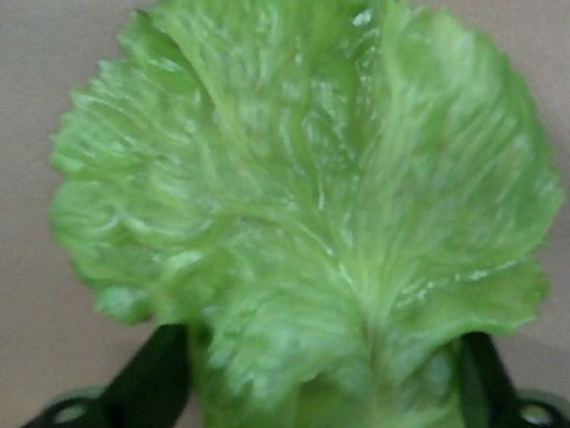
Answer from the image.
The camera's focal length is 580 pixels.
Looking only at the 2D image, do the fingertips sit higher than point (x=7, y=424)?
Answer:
Yes.
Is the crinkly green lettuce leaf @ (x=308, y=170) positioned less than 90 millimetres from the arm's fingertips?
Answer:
Yes.
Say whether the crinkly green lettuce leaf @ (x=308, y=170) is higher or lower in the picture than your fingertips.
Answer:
Higher.
